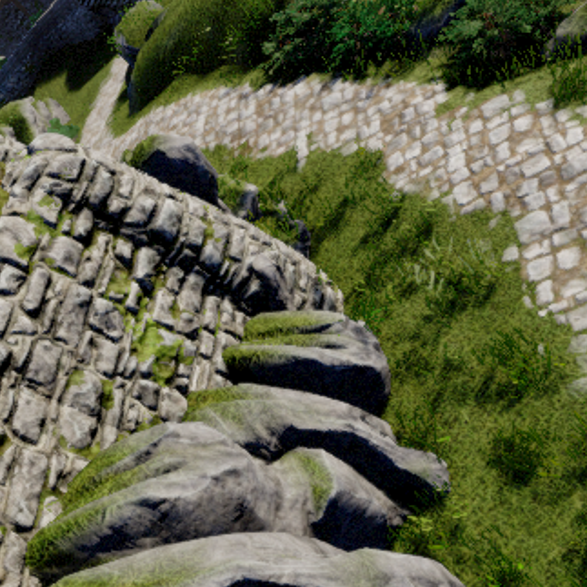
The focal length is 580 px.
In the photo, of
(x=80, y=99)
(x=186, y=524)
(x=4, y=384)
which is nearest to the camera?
(x=186, y=524)

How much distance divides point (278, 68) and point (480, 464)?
11.9 m

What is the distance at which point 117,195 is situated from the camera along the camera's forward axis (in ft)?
24.3

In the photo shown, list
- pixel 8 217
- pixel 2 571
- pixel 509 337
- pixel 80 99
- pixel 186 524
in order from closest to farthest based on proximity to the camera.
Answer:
pixel 2 571
pixel 186 524
pixel 8 217
pixel 509 337
pixel 80 99

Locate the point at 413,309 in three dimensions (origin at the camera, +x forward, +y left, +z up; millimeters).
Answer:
(9147, -1702, -318)

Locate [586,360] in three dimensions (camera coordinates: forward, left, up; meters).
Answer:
(7.38, -3.30, -0.86)

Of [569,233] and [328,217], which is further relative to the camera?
[328,217]

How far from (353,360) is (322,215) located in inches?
179

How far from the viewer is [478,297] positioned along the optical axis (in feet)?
28.7

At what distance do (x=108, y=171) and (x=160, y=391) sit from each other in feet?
9.46

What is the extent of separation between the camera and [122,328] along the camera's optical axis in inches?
264

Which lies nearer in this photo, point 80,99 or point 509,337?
point 509,337

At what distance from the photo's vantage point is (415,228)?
32.5 feet

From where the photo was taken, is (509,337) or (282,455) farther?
(509,337)

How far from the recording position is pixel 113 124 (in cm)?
2118

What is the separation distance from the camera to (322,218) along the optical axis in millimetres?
11485

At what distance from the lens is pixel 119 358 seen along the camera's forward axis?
6515 millimetres

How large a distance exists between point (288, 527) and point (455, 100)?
8.66 meters

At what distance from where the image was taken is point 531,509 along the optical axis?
258 inches

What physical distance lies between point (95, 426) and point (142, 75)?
1646 centimetres

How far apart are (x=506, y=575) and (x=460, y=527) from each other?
0.69m

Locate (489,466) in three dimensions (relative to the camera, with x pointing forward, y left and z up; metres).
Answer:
(7.11, -2.28, -2.08)

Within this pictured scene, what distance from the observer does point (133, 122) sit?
1957 centimetres
